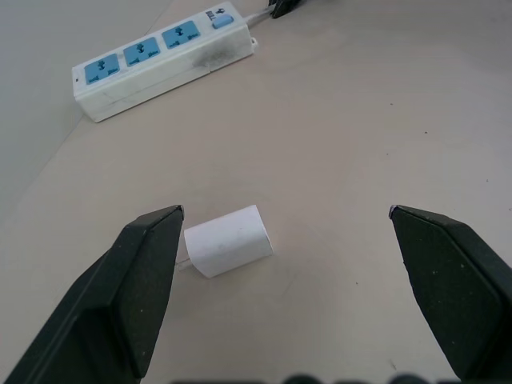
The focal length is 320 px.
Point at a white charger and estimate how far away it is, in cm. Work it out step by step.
Position in the image: (228, 241)
Opposite edges: (189, 257), (264, 228)
Size in the image = √((264 - 189)² + (257 - 228)²) = 80 px
Real size ≈ 4.6 cm
Depth = focal length · real size / size in the image = 320 · 4.6 / 80 = 18.4 cm
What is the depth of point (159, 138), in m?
0.28
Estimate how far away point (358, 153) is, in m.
0.23
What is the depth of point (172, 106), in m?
0.30
